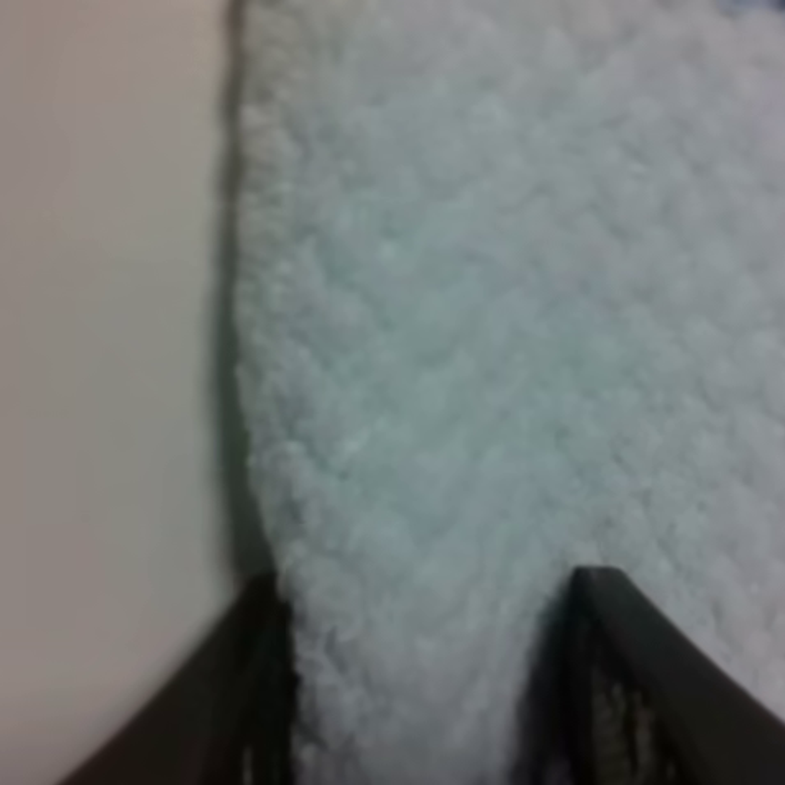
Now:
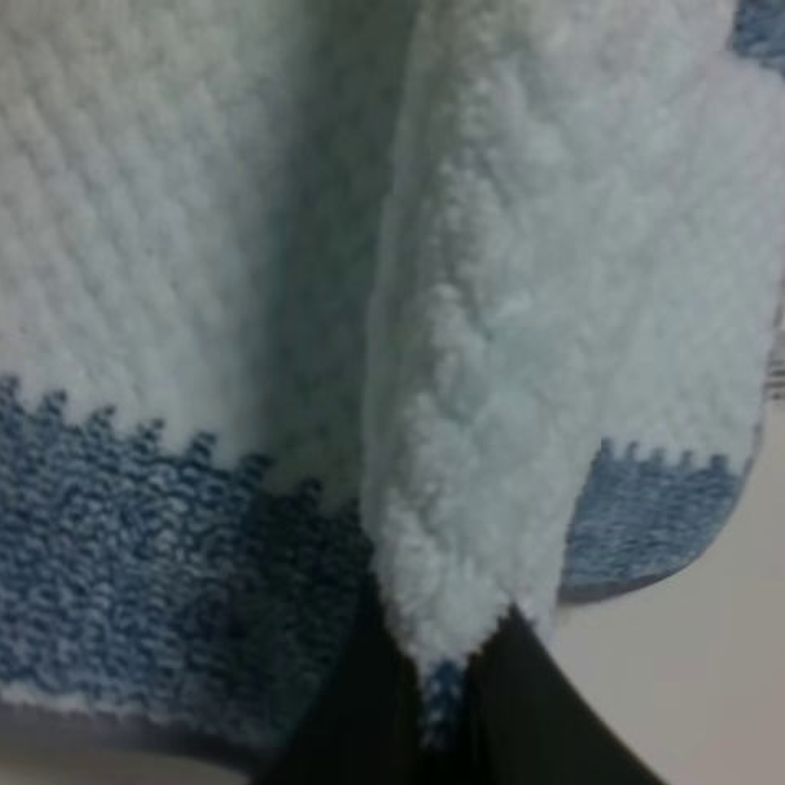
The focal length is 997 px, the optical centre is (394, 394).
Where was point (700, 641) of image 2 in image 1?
out of view
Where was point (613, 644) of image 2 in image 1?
out of view
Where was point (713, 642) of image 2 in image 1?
out of view
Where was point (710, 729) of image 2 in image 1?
out of view
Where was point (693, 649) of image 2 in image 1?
out of view
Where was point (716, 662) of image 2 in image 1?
out of view
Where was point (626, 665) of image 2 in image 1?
out of view
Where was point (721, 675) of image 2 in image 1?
out of view
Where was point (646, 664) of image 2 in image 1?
out of view
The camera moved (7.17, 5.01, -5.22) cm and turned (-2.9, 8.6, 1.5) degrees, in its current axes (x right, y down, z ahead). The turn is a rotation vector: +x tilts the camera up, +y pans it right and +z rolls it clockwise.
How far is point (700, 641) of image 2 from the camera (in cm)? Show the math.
Same point in image 1: out of view, so can't triangulate
Depth ≈ 27.2 cm
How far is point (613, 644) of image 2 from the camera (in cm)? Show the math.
Same point in image 1: out of view, so can't triangulate
Depth ≈ 25.9 cm
